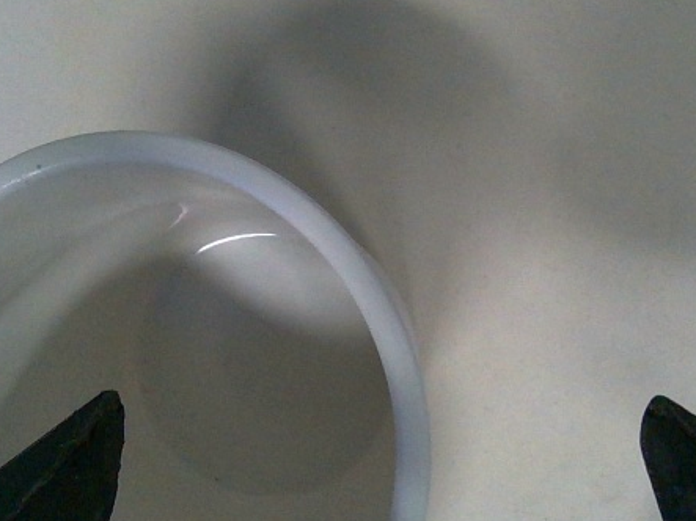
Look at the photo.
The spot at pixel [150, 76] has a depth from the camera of 19 cm.
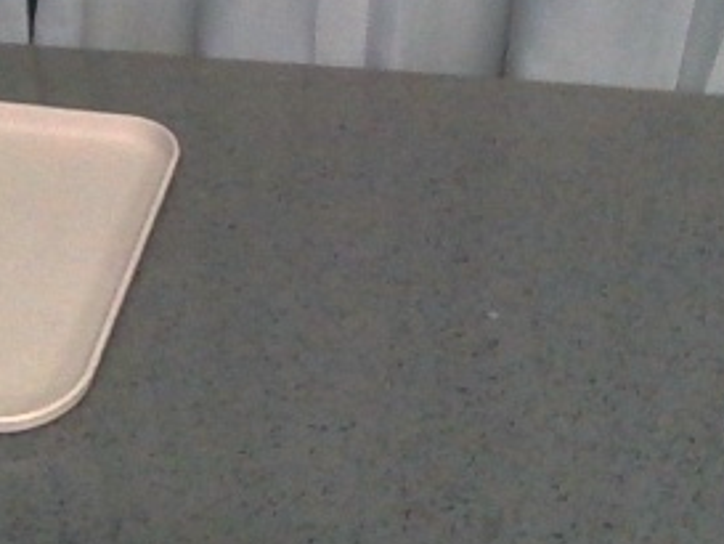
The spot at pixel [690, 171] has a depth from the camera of 60 cm.
